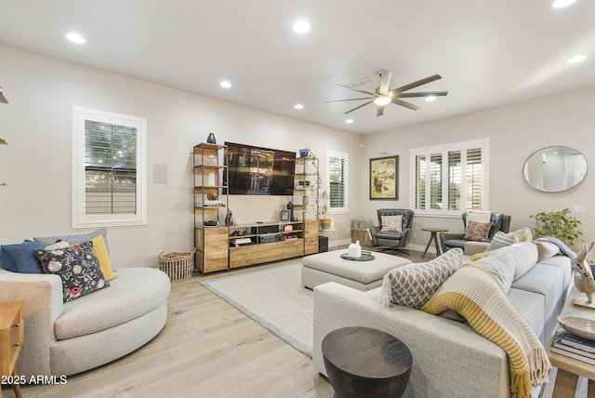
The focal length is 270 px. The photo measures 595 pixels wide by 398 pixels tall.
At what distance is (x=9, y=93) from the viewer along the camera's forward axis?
318cm

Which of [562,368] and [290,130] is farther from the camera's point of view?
[290,130]

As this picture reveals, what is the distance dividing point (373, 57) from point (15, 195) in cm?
460

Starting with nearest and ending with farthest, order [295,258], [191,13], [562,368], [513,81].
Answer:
[562,368]
[191,13]
[513,81]
[295,258]

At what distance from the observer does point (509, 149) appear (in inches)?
200

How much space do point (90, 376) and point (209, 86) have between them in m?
3.86

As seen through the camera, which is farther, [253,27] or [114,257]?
[114,257]

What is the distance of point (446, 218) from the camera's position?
5.88 m

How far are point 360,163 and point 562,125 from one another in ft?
13.4

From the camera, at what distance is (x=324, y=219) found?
6.18 meters

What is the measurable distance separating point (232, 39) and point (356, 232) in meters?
5.30

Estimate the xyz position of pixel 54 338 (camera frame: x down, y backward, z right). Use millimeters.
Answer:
(945, -1827, -1641)

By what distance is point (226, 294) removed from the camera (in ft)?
11.4

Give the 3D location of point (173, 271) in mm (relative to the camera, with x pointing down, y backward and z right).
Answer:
(1060, -3980, -1826)

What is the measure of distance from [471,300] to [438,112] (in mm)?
5190

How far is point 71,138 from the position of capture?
3539 millimetres

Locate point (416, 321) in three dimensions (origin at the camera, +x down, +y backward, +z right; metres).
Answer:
(0.62, -1.38, 0.60)

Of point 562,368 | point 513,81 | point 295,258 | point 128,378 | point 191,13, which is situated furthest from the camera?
point 295,258

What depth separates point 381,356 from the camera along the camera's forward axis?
1234 millimetres

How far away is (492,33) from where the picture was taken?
111 inches

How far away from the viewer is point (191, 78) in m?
4.01

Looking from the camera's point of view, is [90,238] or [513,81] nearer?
[90,238]

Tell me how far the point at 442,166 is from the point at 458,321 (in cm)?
537
